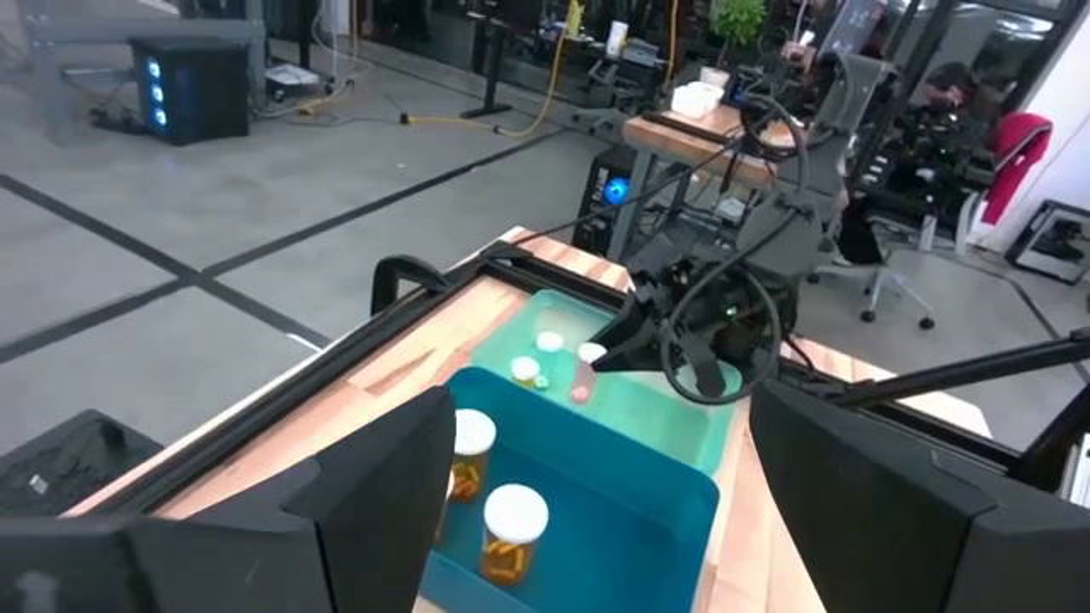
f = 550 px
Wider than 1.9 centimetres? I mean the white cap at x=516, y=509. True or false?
True
